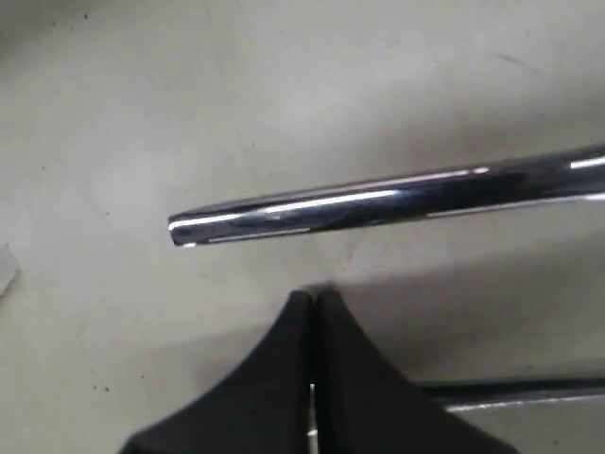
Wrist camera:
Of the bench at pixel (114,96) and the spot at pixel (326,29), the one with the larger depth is the bench at pixel (114,96).
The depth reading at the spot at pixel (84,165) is 141 millimeters.
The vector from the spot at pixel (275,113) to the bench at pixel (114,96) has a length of 49 millimeters.
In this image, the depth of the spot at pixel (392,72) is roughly 109 millimeters.
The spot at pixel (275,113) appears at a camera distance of 120 millimeters.
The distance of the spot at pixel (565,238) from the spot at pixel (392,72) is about 54 millimeters.
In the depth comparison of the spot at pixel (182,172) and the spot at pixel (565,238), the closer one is the spot at pixel (565,238).
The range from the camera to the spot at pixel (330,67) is 113 millimeters.
